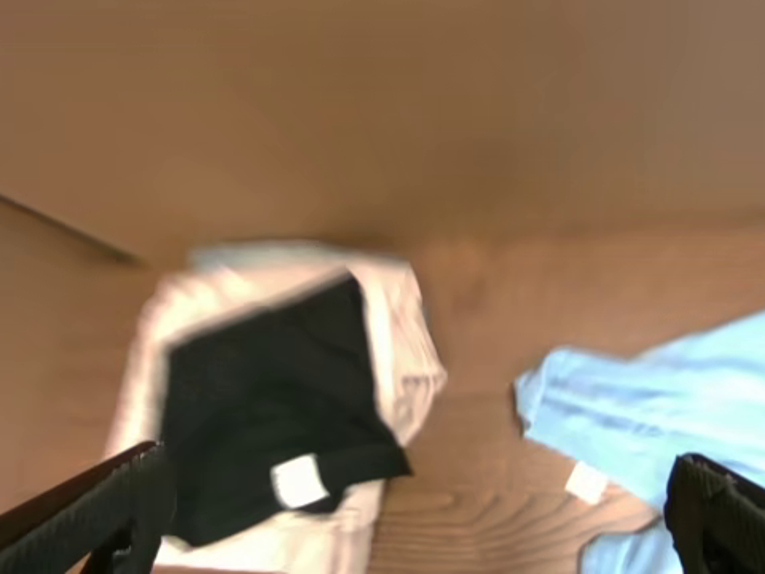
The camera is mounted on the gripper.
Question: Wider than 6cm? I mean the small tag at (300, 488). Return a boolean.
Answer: false

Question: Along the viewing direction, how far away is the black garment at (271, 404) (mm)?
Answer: 394mm from the camera.

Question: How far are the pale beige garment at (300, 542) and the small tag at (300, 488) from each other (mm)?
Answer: That's roughly 53mm.

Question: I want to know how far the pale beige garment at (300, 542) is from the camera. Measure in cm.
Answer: 39.1cm.

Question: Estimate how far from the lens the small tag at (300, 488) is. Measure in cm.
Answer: Roughly 37.2cm.

